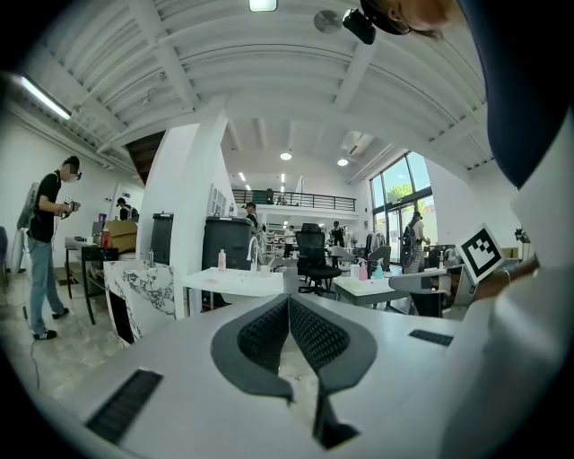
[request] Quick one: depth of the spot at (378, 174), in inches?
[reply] 222.3 inches, roughly.
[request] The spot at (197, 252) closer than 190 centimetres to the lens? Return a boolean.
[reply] true
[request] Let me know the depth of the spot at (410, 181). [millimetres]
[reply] 3910 millimetres.
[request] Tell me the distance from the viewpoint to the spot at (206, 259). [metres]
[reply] 1.273 metres or so.
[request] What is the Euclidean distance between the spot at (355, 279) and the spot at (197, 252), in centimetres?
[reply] The distance is about 148.3 centimetres.
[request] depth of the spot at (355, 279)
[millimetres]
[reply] Roughly 1097 millimetres from the viewpoint.
